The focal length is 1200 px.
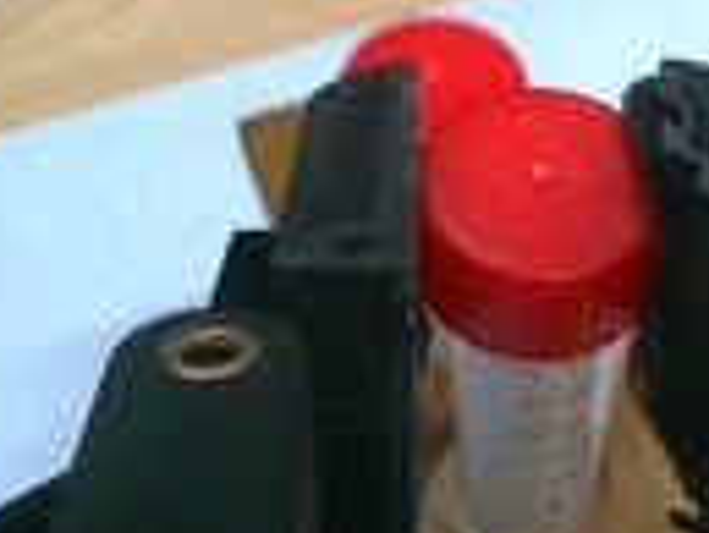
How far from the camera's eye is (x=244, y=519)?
0.199ft

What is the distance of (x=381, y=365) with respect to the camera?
80 mm

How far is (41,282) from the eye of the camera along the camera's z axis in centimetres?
29.2

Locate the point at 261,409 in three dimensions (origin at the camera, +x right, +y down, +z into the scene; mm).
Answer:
(-5, 8, 69)

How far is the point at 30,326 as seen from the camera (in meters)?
0.284

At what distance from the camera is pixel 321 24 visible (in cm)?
37.5

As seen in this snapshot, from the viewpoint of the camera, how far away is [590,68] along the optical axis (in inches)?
12.61

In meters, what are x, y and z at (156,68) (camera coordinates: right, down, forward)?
(-0.061, -0.062, 0.369)

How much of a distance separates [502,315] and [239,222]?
0.209 metres

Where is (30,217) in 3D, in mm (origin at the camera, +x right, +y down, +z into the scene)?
(-81, -13, 307)

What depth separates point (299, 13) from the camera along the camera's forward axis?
38.0cm

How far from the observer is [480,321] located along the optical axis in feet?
0.310

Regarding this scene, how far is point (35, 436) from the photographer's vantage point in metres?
0.266
